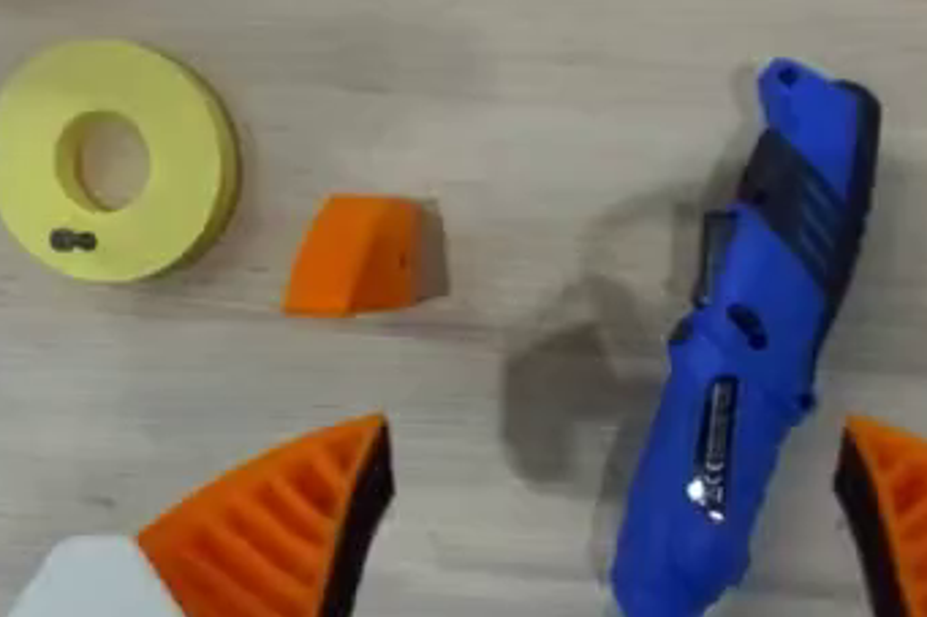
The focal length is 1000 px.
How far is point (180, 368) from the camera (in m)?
0.392
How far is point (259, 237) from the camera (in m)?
0.384
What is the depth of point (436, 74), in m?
0.373
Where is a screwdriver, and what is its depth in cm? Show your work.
Location: (751, 460)
Edge pixels: (666, 357), (814, 401)
Size in the image = sqrt((814 - 666)^2 + (401 - 357)^2) = 154 px
Real size: about 5.4 cm
Depth = focal length * real size / size in the image = 1000 * 5.4 / 154 = 35.1 cm
